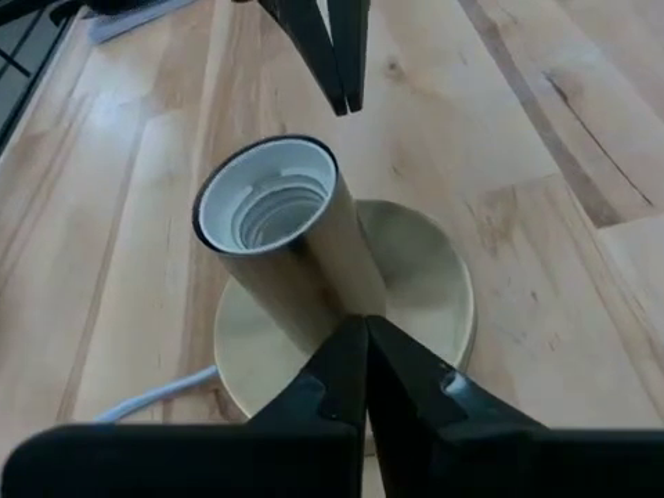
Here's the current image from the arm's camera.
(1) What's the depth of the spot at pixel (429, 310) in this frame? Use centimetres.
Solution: Seen from the camera, the spot at pixel (429, 310) lies at a depth of 14.9 centimetres.
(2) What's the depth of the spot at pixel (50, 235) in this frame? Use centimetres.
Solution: Seen from the camera, the spot at pixel (50, 235) lies at a depth of 26.6 centimetres.
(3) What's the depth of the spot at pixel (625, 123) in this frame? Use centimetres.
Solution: Seen from the camera, the spot at pixel (625, 123) lies at a depth of 18.7 centimetres.
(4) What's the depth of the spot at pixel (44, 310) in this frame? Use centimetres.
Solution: Seen from the camera, the spot at pixel (44, 310) lies at a depth of 22.8 centimetres.
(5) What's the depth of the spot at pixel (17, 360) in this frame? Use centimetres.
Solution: Seen from the camera, the spot at pixel (17, 360) lies at a depth of 21.4 centimetres.
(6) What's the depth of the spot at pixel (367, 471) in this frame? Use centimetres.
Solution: Seen from the camera, the spot at pixel (367, 471) lies at a depth of 14.1 centimetres.
